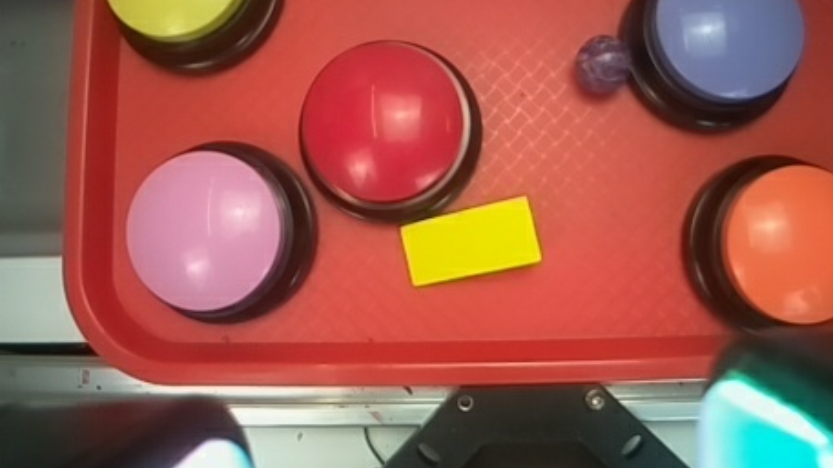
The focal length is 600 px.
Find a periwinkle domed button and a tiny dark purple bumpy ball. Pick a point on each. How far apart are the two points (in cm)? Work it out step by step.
Periwinkle domed button: pixel (722, 26), depth: about 26.8 cm
Tiny dark purple bumpy ball: pixel (600, 64), depth: about 27.6 cm
Difference across the image: about 5.7 cm
Depth difference = 27.6 - 26.8 = 0.8 cm
Total distance = sqrt(difference across the image^2 + depth difference^2) = sqrt(5.7^2 + 0.8^2) = 5.8 cm
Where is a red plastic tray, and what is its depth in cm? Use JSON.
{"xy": [476, 339], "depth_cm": 29.2}
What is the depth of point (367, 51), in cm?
26.6
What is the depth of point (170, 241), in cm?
26.0
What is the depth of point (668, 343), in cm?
28.9
